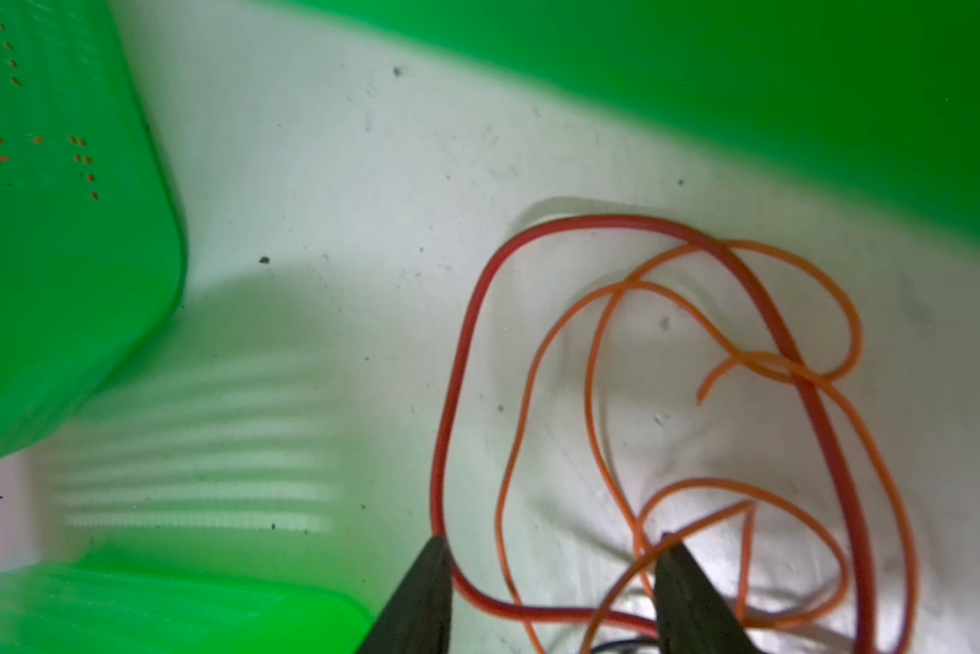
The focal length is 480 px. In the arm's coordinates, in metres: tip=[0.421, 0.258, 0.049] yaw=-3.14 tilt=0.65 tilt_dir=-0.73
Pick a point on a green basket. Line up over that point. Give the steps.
Green basket: at (33, 228)
Where the gripper would land: (603, 485)
Offset right in the picture ≈ -0.171 m
Offset up in the picture ≈ 0.064 m
Picture right, in the arm's axes = (cos(yaw), sin(yaw)) = (cos(-3.14), sin(-3.14)) = (-1.000, -0.002)
Picture up, in the arm's axes = (-sin(yaw), cos(yaw)) = (0.002, -1.000)
Move = offset right · picture right + offset up · picture up = -0.171 · (-1.000, -0.002) + 0.064 · (0.002, -1.000) = (0.171, -0.064) m
Target = tip + move = (0.421, 0.258) + (0.171, -0.064) = (0.592, 0.194) m
Distance to move = √(0.171² + (-0.064)²) = 0.183 m
Lined up before the move (within 0.02 m)? 0.183 ≥ 0.02, so no
